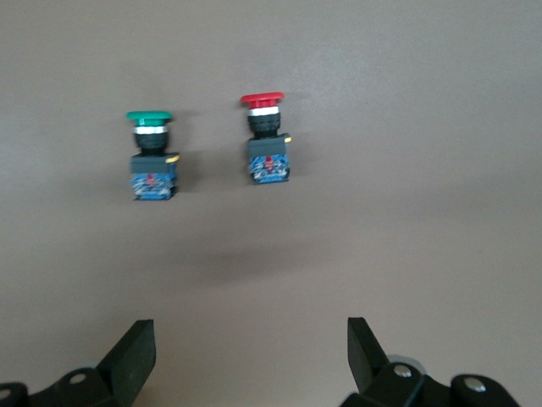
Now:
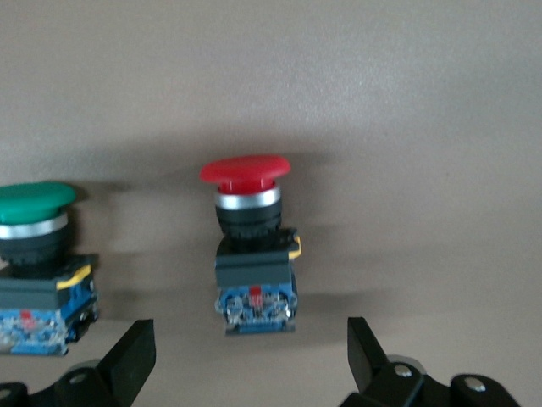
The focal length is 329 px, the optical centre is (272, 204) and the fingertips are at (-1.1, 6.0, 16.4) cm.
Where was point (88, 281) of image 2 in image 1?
[175, 167]
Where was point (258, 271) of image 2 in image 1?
[269, 147]
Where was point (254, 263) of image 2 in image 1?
[267, 144]
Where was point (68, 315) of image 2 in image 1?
[170, 178]
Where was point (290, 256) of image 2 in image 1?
[285, 140]
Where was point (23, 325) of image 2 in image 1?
[148, 182]
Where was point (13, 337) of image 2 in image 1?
[142, 190]
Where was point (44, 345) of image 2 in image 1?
[158, 194]
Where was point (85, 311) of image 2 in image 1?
[174, 182]
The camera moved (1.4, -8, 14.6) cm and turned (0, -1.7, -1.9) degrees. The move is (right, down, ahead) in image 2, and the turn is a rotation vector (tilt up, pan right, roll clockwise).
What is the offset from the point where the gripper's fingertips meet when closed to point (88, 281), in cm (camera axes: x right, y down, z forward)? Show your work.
In image 1: (175, 167)
Lens distortion: small
Without the rotation = (175, 167) rotated by (0, 1.7, 1.9) degrees = (187, 164)
Disparity in y = 164 - 281 = -117 px
Pixels from centre = 164 - 204 = -40 px
Depth = (focal length × move down - pixels from centre × move ahead) / disparity = (329 × (-8) - (-40) × 14.6) / (-117) = (-2632 - (-584)) / (-117) = -2048 / (-117) = 17.5 cm
Right of the camera = (x - centre x) × depth / focal length = (88 - 272) × 17.5 / 329 = -9.8 cm
Down from the camera = (y - centre y) × depth / focal length = (281 - 204) × 17.5 / 329 = 4.1 cm
From the fingertips = (right, down, depth) - fingertips = (-9.8, 4.1, 17.5) - (-1.1, 6.0, 16.4) = (-8.7, -1.9, 1.1) cm
Between the fingers? no
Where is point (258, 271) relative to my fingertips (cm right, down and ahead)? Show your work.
In image 1: (269, 147)
Lens distortion: small
Without the rotation = (269, 147) rotated by (0, 1.7, 1.9) degrees = (281, 147)
Disparity in y = 147 - 271 = -124 px
Pixels from centre = 147 - 204 = -57 px
Depth = (focal length × move down - pixels from centre × move ahead) / disparity = (329 × (-8) - (-57) × 14.6) / (-124) = (-2632 - (-832.2)) / (-124) = -1799.8 / (-124) = 14.5 cm
Right of the camera = (x - centre x) × depth / focal length = (258 - 272) × 14.5 / 329 = -0.6 cm
Down from the camera = (y - centre y) × depth / focal length = (271 - 204) × 14.5 / 329 = 3.0 cm
From the fingertips = (right, down, depth) - fingertips = (-0.6, 3.0, 14.5) - (-1.1, 6.0, 16.4) = (0.5, -3.0, -1.9) cm
Between the fingers? no
